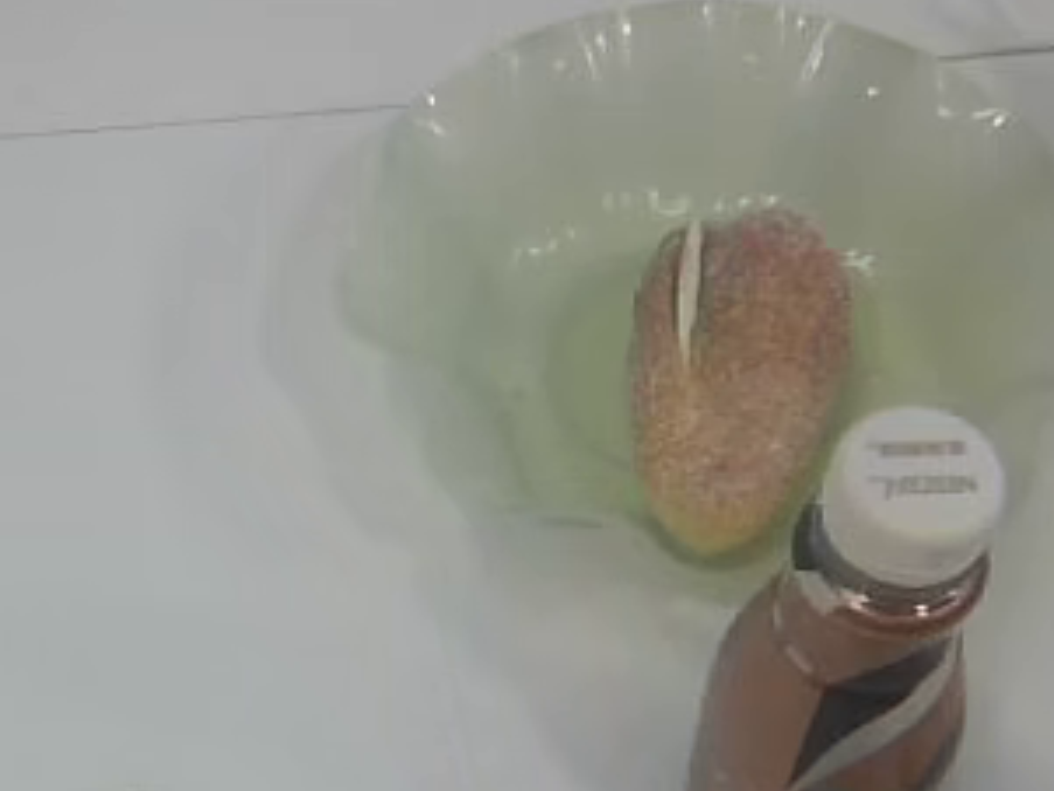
With the gripper opened to 10 centimetres, will the bread located at (733,372) fit between the fingers? Write 1 for yes and 0 for no.

1

How long is the bread located at (733,372) physically?

The real-world length of the bread located at (733,372) comes to approximately 10.1 centimetres.

Which is nearer to us in this shot, the plate located at (961,253) or the bottle located at (852,652)?

Between the plate located at (961,253) and the bottle located at (852,652), the one more in the foreground is the bottle.

For this image, determine the depth of the bread located at (733,372).

The estimated depth of the bread located at (733,372) from the camera is 46.5 centimetres.

